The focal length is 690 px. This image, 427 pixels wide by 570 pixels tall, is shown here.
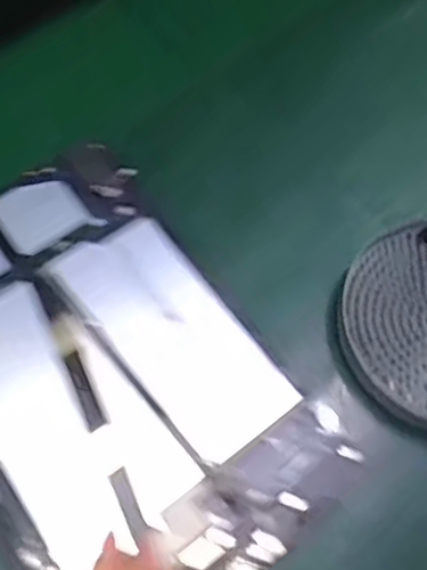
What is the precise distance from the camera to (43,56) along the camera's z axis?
0.497 meters

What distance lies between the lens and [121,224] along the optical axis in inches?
15.31

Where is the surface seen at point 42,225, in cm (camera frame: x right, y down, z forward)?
(-9.7, -3.4, 38.6)

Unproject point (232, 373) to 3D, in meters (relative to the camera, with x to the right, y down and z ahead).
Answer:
(0.010, 0.044, 0.356)

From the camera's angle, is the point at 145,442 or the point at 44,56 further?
the point at 44,56

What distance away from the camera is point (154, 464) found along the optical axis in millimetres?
339

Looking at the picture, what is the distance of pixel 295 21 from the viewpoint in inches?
20.20

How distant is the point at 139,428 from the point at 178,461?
0.080 feet

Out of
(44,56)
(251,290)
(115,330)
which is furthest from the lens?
(251,290)

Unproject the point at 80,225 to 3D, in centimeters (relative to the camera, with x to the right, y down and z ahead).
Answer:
(-7.6, -3.4, 38.8)

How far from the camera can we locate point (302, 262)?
54.3 cm

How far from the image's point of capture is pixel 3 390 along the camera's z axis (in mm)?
347

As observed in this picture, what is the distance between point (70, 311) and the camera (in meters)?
0.367

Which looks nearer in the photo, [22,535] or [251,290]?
[22,535]

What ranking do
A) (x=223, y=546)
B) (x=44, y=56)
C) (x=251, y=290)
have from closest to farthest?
(x=223, y=546) < (x=44, y=56) < (x=251, y=290)

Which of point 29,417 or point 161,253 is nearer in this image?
point 29,417

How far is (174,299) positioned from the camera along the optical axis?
0.372 m

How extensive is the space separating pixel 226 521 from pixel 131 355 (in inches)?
3.59

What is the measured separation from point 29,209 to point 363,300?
0.195 meters

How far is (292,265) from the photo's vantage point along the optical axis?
1.788 feet

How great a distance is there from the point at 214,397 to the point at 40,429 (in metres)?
0.086

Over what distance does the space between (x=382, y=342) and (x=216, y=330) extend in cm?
8.9

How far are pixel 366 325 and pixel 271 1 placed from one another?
10.77 inches
